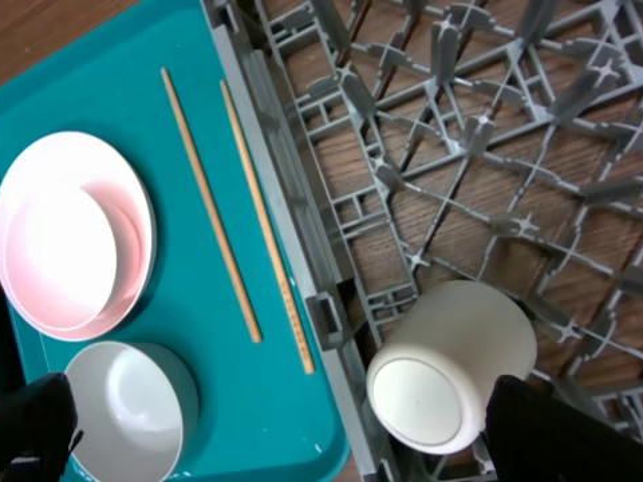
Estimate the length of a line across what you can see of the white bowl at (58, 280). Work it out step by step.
Actual span ≈ 12.5 cm
Edges: (58, 189), (58, 330)
Apparent span = 330 − 189 = 141 px
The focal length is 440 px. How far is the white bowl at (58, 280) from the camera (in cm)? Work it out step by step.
Distance from the camera = focal length × actual span ÷ apparent span = 440 × 12.5 ÷ 141 = 39.0 cm
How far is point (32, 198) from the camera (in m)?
0.404
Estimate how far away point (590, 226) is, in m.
0.267
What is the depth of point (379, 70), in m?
0.285
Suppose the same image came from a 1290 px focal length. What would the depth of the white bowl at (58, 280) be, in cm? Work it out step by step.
Distance from the camera = focal length × actual span ÷ apparent span = 1290 × 12.5 ÷ 141 = 114.4 cm
